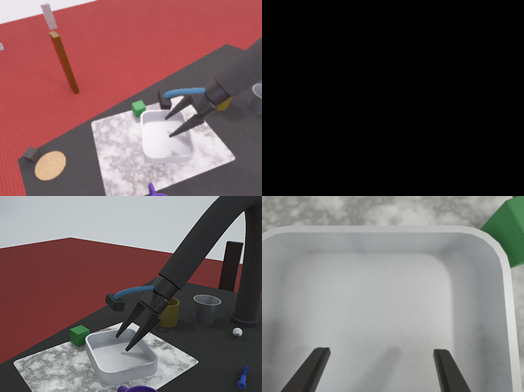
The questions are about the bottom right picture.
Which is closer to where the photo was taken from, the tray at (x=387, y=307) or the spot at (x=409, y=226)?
spot at (x=409, y=226)

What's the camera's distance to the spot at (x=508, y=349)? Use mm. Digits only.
99

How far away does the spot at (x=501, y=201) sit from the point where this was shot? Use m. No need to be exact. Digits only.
0.15

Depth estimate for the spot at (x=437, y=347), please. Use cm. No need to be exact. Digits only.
13

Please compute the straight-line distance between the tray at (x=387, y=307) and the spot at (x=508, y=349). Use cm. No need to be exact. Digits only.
8

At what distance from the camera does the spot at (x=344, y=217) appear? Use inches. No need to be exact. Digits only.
6

